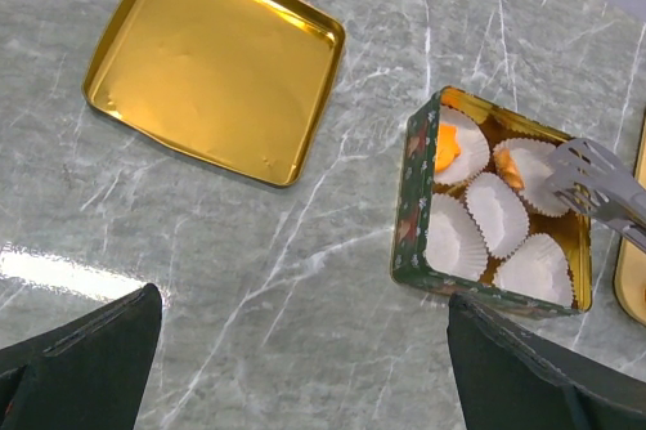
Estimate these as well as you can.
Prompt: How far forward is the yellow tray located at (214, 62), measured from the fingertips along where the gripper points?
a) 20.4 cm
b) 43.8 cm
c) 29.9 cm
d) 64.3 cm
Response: c

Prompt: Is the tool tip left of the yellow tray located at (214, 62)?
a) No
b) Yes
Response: a

